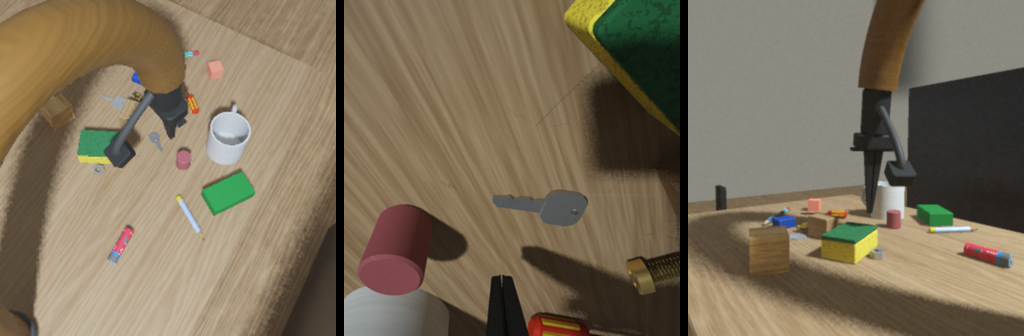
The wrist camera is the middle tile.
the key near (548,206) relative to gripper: 2.5 centimetres right, 2.4 centimetres up, 2.5 centimetres forward.
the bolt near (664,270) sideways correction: 9.2 centimetres right.
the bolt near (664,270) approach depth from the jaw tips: 2.2 centimetres.
